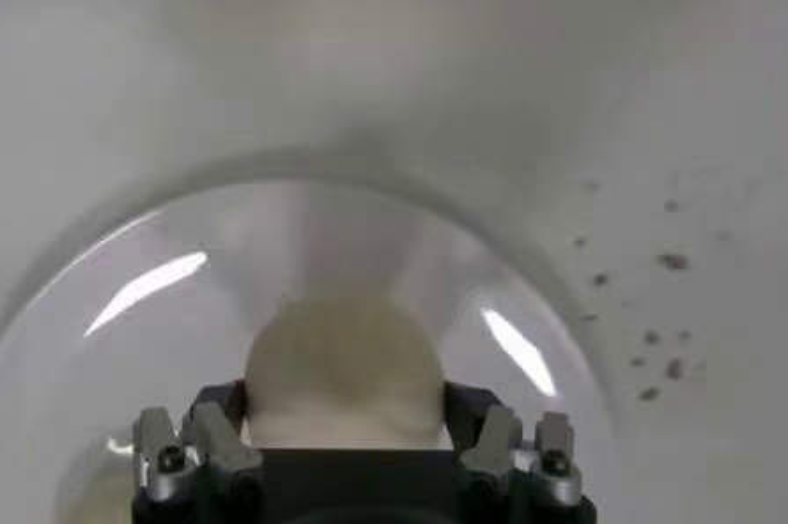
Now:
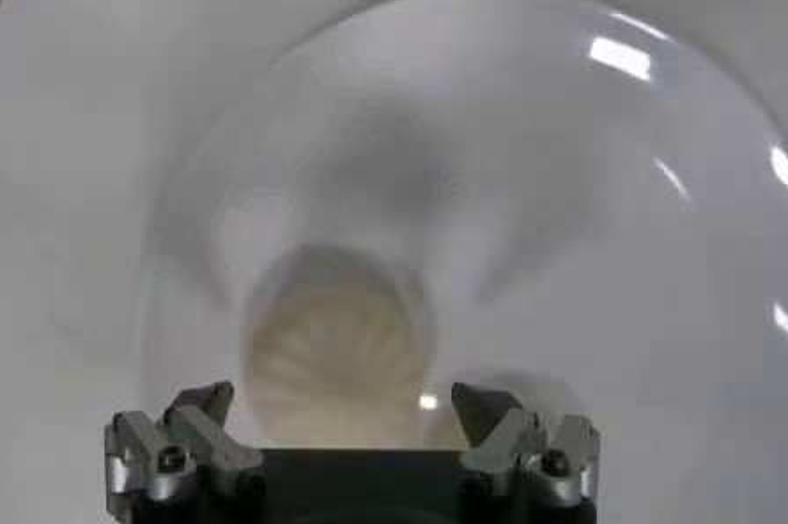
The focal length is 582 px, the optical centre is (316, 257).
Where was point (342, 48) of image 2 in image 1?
[128, 244]
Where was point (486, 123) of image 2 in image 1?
[276, 295]
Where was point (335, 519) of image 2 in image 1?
on the gripper
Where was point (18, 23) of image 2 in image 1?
out of view
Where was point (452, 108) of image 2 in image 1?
[242, 286]
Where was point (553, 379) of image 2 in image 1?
out of view
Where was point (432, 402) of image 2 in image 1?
out of view
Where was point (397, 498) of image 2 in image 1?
on the gripper
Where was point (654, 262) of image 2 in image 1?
hidden
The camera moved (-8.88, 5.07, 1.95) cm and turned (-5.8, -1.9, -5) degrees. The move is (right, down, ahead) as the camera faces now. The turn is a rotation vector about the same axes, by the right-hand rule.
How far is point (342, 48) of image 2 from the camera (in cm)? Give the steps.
In image 1: (128, 244)
Lens distortion: small
Without the rotation = (128, 244) rotated by (5.8, 1.9, 5) degrees = (152, 170)
Shift in x = 152 - 342 = -190 px
Pixels from centre = 152 - 316 = -164 px
Depth = (focal length × move right - pixels from centre × move ahead) / shift = (582 × (-8.88) - (-164) × 1.95) / (-190) = (-5168.16 - (-319.8)) / (-190) = -4848.36 / (-190) = 25.5 cm
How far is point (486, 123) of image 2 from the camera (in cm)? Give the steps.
In image 1: (276, 295)
Lens distortion: small
Without the rotation = (276, 295) rotated by (5.8, 1.9, 5) degrees = (295, 233)
Shift in x = 295 - 486 = -191 px
Pixels from centre = 295 - 316 = -21 px
Depth = (focal length × move right - pixels from centre × move ahead) / shift = (582 × (-8.88) - (-21) × 1.95) / (-191) = (-5168.16 - (-40.95)) / (-191) = -5127.21 / (-191) = 26.8 cm
